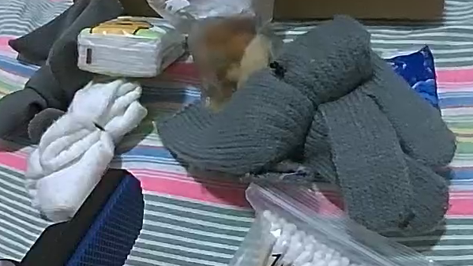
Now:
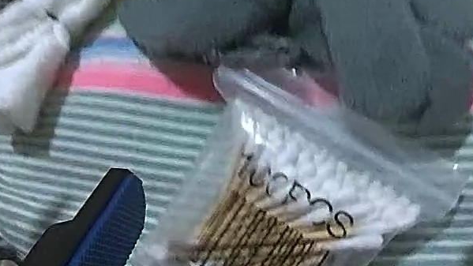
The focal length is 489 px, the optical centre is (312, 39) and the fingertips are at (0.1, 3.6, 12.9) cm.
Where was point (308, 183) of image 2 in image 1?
out of view
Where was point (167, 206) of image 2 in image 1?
out of view
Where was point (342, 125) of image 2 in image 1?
[344, 229]
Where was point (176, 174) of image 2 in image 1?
[215, 263]
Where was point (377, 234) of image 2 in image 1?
out of view
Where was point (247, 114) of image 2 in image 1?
[275, 223]
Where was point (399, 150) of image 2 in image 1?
[389, 248]
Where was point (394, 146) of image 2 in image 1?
[384, 246]
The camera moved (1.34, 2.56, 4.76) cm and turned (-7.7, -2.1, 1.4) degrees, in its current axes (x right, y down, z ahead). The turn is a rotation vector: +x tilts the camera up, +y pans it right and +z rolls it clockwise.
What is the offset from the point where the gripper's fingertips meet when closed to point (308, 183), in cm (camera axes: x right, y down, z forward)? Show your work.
Match in image 1: out of view, so can't triangulate
Depth by eye ≈ 14.3 cm
Right of the camera = (x − centre x) × depth / focal length = (308 − 312) × 14.3 / 489 = -0.1 cm
Down from the camera = (y − centre y) × depth / focal length = (183 − 39) × 14.3 / 489 = 4.2 cm
Offset = (right, down, depth) − fingertips = (-0.1, 4.2, 14.3) − (0.1, 3.6, 12.9) = (-0.2, 0.6, 1.4) cm
Between the fingers? maybe
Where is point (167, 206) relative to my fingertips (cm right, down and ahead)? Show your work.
Match in image 1: out of view, so can't triangulate
Depth by eye ≈ 14.8 cm
Right of the camera ≈ -4.7 cm
Down from the camera ≈ 5.4 cm
Offset = (right, down, depth) − fingertips = (-4.7, 5.4, 14.8) − (0.1, 3.6, 12.9) = (-4.8, 1.8, 1.9) cm
Between the fingers? no
